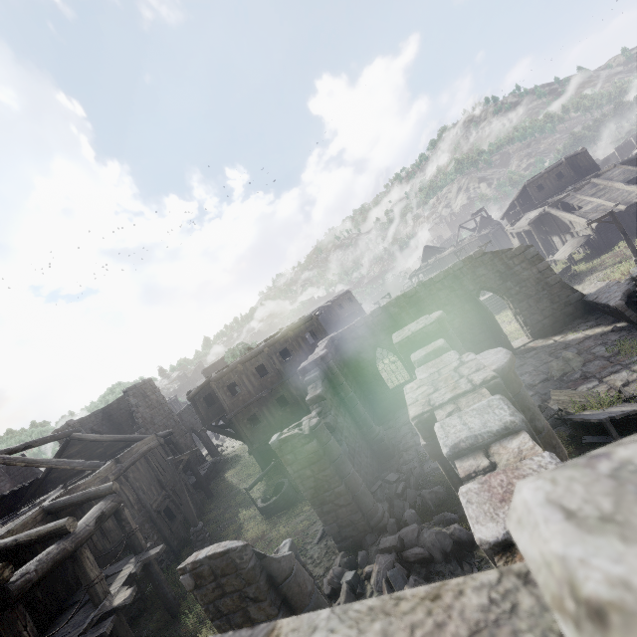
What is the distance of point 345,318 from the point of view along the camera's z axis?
158 ft

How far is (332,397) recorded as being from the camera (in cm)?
1443

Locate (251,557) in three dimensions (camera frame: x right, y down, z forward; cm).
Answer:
(-117, 415, 553)

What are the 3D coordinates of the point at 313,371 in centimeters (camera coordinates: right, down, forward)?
(-26, 252, 1510)

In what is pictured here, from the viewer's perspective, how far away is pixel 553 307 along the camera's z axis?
17.4 metres

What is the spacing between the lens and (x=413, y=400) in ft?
16.1

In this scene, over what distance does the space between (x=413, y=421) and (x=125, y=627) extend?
1132cm

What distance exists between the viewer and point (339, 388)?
15.3 meters

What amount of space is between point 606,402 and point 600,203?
3004 cm

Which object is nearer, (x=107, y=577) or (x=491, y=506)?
(x=491, y=506)

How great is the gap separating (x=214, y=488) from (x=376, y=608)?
95.0 feet

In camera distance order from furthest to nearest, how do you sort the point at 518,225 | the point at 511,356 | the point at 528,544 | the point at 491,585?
the point at 518,225
the point at 511,356
the point at 491,585
the point at 528,544

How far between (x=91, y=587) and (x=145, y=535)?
6584mm

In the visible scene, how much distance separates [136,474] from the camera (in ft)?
55.9

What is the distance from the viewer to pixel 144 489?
55.5ft

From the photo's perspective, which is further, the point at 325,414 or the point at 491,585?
the point at 325,414

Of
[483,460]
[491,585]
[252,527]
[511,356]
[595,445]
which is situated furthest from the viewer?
[252,527]

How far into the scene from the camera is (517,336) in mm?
23766

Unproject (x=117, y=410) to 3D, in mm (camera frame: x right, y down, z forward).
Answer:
(-20022, 9191, 31797)

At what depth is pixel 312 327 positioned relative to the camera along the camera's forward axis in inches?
958

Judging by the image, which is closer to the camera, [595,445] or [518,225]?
[595,445]

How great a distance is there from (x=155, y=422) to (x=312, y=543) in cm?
2227

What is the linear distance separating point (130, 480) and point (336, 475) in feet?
40.4
